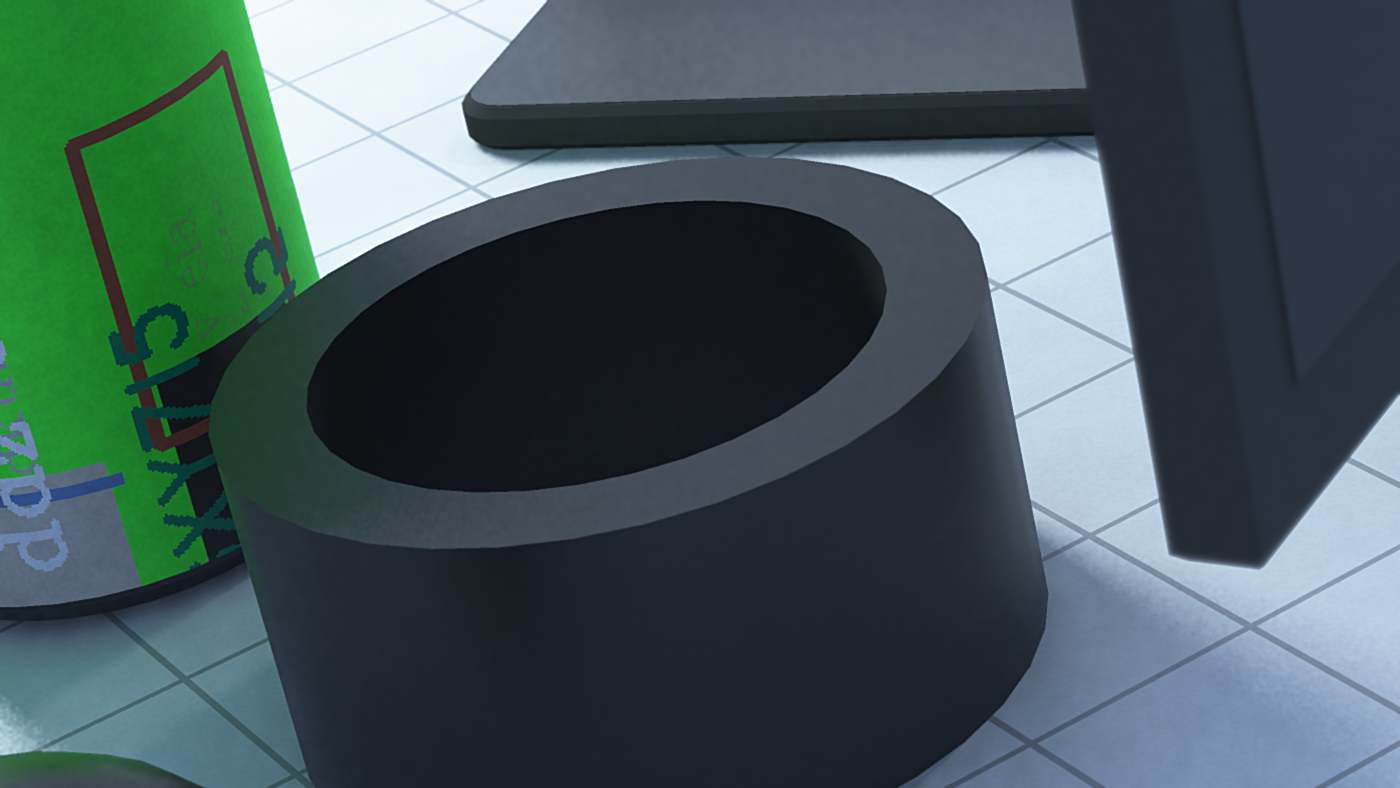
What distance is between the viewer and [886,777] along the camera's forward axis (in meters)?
0.534

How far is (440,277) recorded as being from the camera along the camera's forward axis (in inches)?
22.93

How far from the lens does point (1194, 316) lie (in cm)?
31.8

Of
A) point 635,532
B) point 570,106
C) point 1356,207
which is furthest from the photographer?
point 570,106

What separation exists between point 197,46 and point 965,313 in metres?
0.122

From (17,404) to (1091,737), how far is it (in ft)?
0.525

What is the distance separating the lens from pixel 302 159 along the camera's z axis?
0.743 metres

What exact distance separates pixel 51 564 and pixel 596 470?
3.07 inches

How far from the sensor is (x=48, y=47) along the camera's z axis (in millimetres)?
574

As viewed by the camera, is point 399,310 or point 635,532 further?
point 399,310

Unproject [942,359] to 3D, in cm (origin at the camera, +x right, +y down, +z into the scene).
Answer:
(3.0, -0.4, 52.8)

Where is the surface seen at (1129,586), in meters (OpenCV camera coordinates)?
(0.056, 0.025, 0.566)

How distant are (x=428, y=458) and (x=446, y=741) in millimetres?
69

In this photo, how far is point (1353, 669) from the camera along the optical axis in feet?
1.764

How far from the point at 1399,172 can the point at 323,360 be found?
0.248 meters

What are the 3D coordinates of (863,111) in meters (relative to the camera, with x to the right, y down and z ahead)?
(0.026, -0.046, 0.699)

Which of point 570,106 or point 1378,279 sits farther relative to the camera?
point 570,106

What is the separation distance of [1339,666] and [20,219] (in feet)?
0.611

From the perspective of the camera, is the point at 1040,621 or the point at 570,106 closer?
the point at 1040,621

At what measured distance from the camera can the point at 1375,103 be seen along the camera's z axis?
1.100 ft

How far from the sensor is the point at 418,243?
588 millimetres

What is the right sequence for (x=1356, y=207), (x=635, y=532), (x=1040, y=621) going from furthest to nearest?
(x=1040, y=621)
(x=635, y=532)
(x=1356, y=207)

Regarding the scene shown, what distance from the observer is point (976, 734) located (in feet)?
1.778
